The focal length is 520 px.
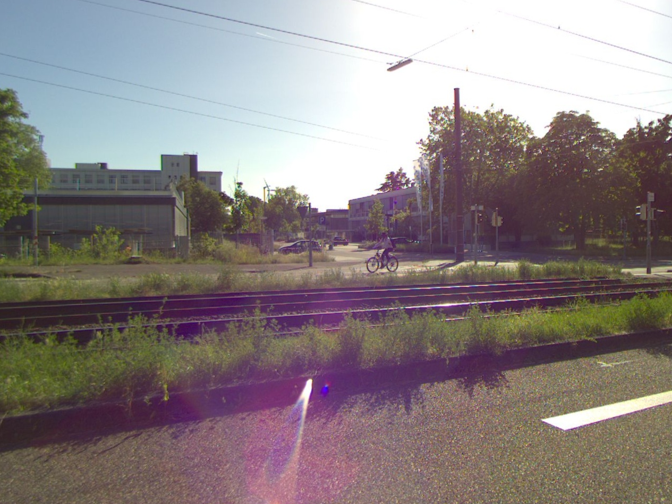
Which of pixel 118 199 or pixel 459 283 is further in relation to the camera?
pixel 118 199

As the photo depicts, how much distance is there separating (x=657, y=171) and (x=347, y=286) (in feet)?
132

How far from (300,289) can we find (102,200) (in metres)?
37.0

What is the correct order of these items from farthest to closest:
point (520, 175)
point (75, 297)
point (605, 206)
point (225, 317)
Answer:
point (520, 175)
point (605, 206)
point (75, 297)
point (225, 317)

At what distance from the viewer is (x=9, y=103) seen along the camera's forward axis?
23288 mm

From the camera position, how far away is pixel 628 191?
4343cm

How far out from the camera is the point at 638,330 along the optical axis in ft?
23.2

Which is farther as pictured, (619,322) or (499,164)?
(499,164)

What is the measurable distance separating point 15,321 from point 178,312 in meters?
2.41

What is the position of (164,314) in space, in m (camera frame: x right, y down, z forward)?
(-2.77, 0.98, 8.88)

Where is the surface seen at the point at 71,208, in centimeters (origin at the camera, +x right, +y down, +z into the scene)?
(-2101, -341, 4367)

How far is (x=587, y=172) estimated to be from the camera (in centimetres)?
4313

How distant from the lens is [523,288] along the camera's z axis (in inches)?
528

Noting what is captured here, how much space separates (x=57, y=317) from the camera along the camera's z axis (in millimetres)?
8860

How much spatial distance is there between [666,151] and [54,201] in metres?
52.5

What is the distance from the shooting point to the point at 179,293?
39.0ft

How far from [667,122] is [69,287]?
49.3 meters

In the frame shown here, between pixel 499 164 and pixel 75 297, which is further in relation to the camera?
pixel 499 164

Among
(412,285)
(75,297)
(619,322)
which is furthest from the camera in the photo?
(412,285)

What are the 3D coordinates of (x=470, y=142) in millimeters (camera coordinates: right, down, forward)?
(15632, -12246, 59087)

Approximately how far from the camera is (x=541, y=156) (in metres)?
48.5

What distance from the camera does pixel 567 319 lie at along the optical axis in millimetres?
6986

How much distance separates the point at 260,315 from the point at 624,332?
5.48 m
